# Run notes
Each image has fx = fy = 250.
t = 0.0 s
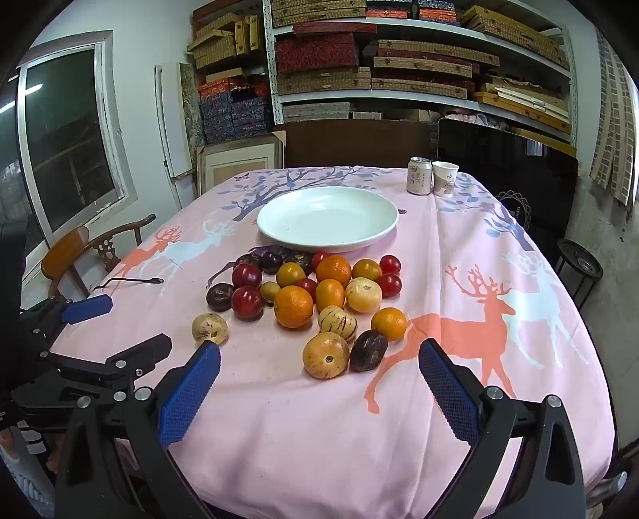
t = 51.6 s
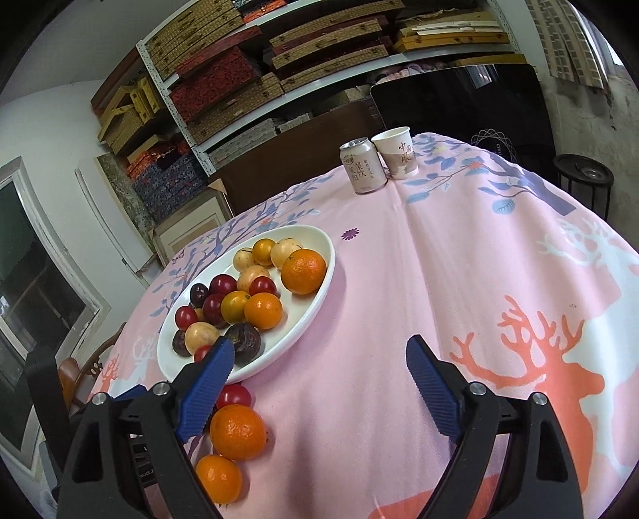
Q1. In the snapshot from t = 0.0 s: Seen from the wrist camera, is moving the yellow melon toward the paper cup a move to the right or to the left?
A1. right

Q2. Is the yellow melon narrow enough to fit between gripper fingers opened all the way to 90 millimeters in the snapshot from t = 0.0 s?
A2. yes

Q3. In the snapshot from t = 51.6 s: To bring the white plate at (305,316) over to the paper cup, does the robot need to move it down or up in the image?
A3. up

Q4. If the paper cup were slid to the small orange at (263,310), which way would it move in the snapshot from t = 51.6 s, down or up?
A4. down

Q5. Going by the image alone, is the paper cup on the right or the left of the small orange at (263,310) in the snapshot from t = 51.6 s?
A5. right

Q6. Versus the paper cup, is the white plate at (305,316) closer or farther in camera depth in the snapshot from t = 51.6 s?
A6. closer

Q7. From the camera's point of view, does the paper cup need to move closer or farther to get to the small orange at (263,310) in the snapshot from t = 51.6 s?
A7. closer

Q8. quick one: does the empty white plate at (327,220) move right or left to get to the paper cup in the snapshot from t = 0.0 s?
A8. right

